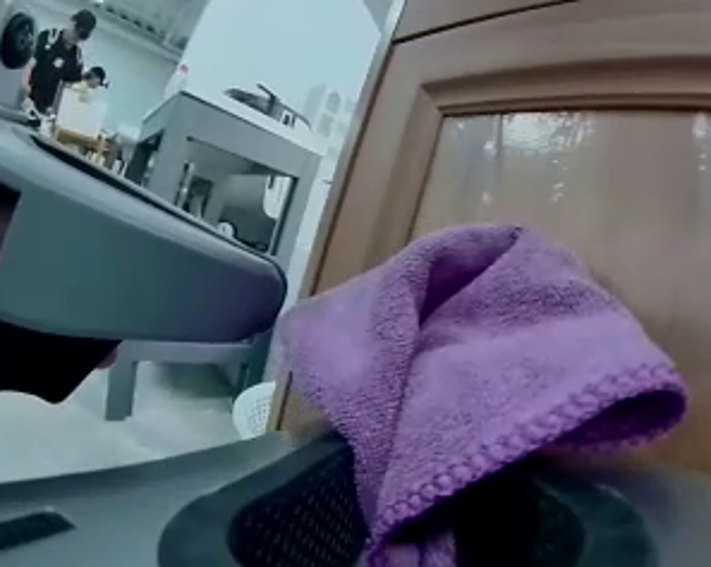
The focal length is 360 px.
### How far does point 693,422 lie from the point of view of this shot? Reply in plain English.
In this image, the depth of point 693,422 is roughly 7.7 centimeters.

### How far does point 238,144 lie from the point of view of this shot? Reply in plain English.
In this image, the depth of point 238,144 is roughly 80.6 centimeters.

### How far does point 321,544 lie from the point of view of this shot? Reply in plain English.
In this image, the depth of point 321,544 is roughly 8.1 centimeters.

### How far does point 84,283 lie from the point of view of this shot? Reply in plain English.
In this image, the depth of point 84,283 is roughly 7.3 centimeters.

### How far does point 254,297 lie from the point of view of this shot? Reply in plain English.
In this image, the depth of point 254,297 is roughly 10.9 centimeters.

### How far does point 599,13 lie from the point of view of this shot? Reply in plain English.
In this image, the depth of point 599,13 is roughly 10.0 centimeters.

